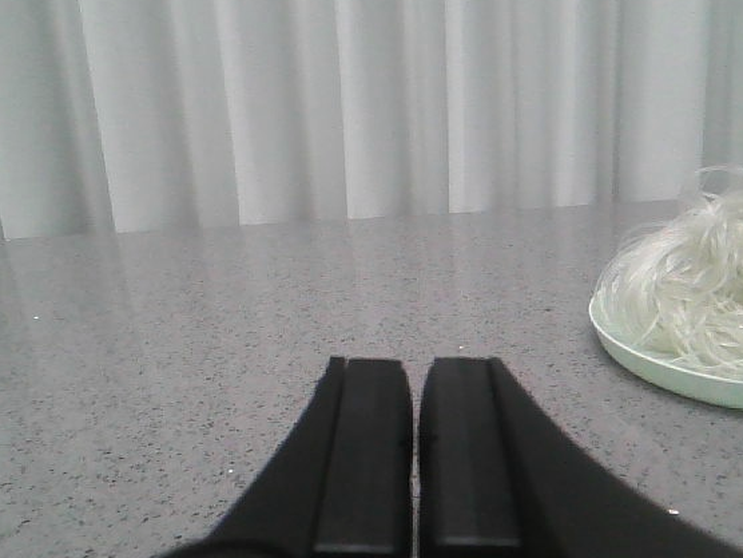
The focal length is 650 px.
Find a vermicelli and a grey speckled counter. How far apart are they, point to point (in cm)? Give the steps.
Vermicelli: pixel (738, 280), depth ≈ 35.3 cm
Grey speckled counter: pixel (257, 333), depth ≈ 46.8 cm
Gap across the image ≈ 29.0 cm
Depth gap = 46.8 − 35.3 = 11.5 cm
Straight-line distance = √(gap across the image² + depth gap²) = √(29.0² + 11.5²) = 31.2 cm
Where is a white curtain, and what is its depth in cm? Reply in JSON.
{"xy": [324, 79], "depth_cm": 77.1}
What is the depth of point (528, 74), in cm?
77.7
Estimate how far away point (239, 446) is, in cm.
32.8
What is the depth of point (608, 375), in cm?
37.3
